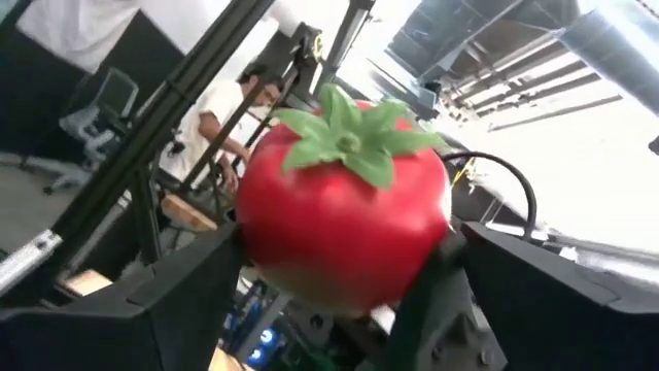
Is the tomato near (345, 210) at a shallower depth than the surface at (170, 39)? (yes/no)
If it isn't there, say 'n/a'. yes
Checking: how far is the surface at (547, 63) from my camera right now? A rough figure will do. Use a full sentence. The camera's distance to the surface at (547, 63) comes out to 2.8 m.
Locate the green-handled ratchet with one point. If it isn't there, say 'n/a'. n/a
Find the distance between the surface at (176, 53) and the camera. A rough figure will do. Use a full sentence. The surface at (176, 53) lies at roughly 2.9 m from the camera.
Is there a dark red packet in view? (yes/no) no
